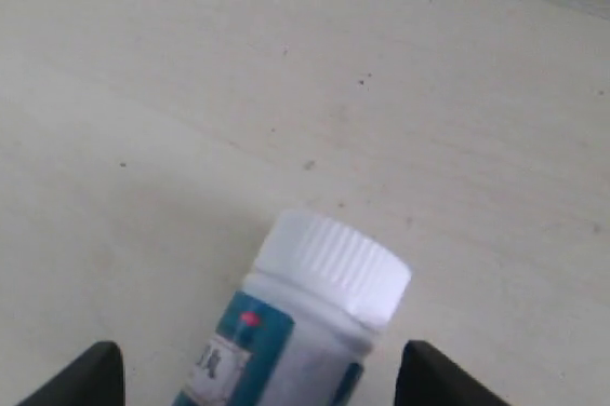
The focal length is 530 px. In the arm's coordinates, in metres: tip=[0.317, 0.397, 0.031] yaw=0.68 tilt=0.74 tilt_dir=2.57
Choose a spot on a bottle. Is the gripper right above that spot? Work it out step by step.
Bottle: pixel (269, 373)
Where the gripper would land: (259, 378)
Gap right in the picture ~ 0.006 m
Gap up in the picture ~ 0.000 m
Picture right, in the arm's axes = (cos(yaw), sin(yaw)) = (cos(0.68), sin(0.68)) = (0.778, 0.629)
Picture up, in the arm's axes = (-sin(yaw), cos(yaw)) = (-0.629, 0.778)
Move = gap right * picture right + gap up * picture up = 0.006 * (0.778, 0.629) + 0.000 * (-0.629, 0.778) = (0.005, 0.004) m
New position = tip + move = (0.317, 0.397) + (0.005, 0.004) = (0.322, 0.401) m
Distance to move = sqrt(0.005**2 + 0.004**2) = 0.006 m
Lined up (within 0.02 m)? 0.006 < 0.02, so yes
